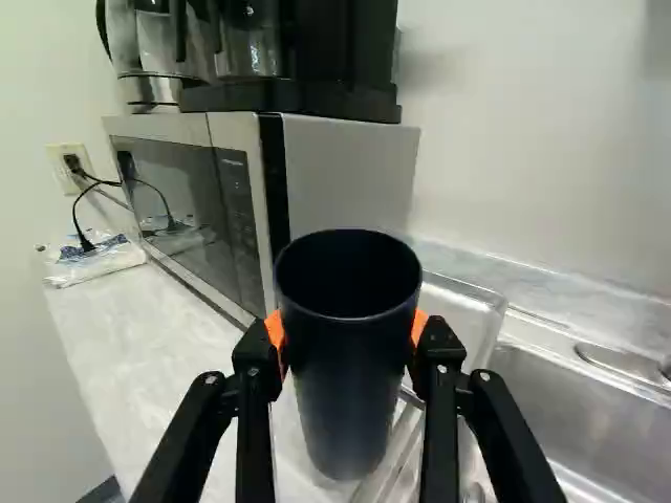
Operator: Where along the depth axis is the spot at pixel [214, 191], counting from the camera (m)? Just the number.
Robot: 0.310
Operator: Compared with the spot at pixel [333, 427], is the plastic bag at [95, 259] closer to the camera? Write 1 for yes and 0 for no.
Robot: 0
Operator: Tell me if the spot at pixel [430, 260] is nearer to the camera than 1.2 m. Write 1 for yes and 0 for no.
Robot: 1
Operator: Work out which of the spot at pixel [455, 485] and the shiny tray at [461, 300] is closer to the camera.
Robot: spot at pixel [455, 485]
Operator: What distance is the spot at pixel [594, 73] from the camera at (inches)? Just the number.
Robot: 14.4
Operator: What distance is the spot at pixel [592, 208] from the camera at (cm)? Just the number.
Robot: 42.4
